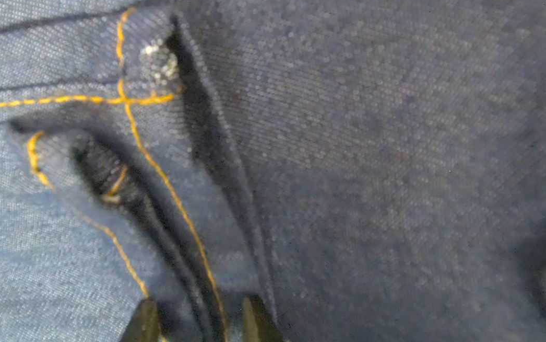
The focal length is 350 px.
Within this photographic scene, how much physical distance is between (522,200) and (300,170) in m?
0.051

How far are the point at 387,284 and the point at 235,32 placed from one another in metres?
0.072

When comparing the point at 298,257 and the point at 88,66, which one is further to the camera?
the point at 298,257

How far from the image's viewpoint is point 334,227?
0.327 feet

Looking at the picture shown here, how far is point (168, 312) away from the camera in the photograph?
10.2 centimetres

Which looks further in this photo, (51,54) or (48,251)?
(48,251)

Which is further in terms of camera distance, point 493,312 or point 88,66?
point 493,312

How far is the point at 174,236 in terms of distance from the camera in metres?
0.100

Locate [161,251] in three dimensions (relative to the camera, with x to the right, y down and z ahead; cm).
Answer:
(-3.2, 2.1, 9.8)

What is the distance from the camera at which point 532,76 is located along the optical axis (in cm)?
8.6

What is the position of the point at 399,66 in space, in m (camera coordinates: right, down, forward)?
(0.028, -0.023, 0.086)

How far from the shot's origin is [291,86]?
0.087 meters

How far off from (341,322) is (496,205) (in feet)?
0.155

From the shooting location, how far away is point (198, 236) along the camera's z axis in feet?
0.326

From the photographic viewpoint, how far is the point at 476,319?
0.105 m

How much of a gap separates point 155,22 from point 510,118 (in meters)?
0.083

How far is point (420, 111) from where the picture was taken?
9.0cm

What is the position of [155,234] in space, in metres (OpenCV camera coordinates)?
(-0.034, 0.017, 0.098)

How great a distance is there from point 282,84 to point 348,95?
16 mm

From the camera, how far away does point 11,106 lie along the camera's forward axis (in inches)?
3.16
